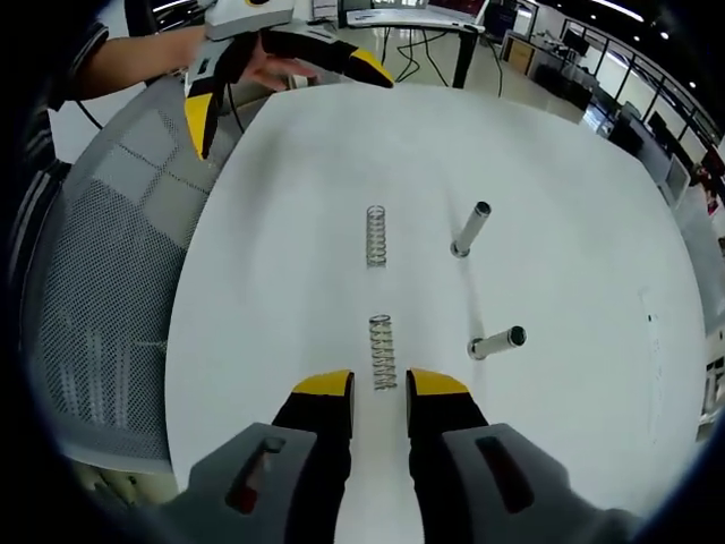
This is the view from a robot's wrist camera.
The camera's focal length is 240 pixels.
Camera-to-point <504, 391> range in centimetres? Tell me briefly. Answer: 14.2 centimeters, roughly.
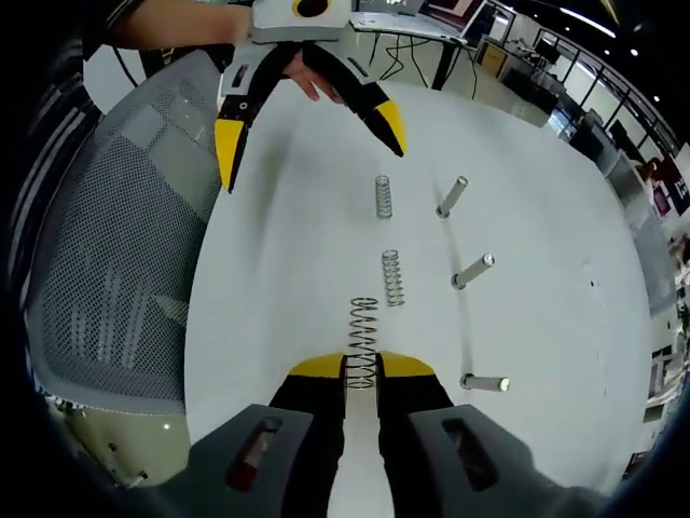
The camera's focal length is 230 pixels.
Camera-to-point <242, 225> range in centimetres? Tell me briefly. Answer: 22.3 centimeters, roughly.
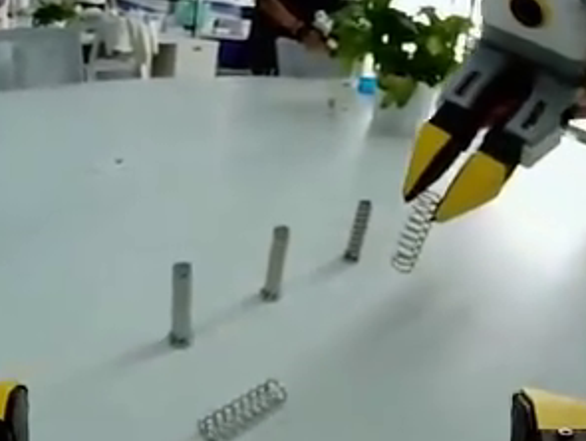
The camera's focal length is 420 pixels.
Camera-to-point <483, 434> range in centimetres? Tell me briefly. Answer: 21.4 centimeters, roughly.
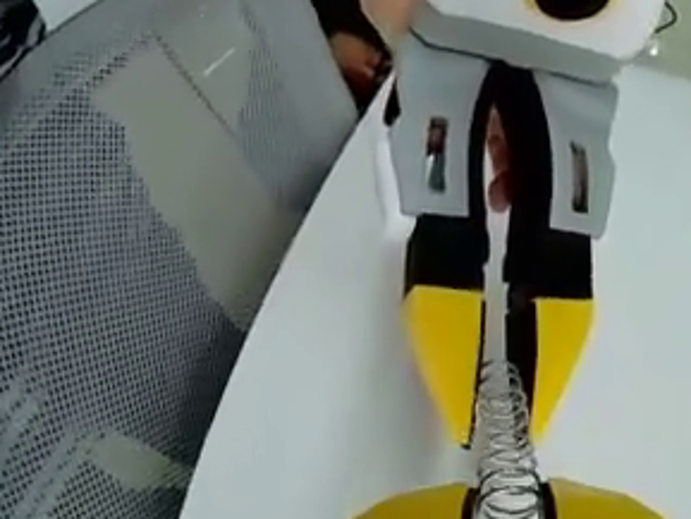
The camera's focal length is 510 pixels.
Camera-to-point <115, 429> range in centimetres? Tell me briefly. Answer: 23.8 centimeters, roughly.
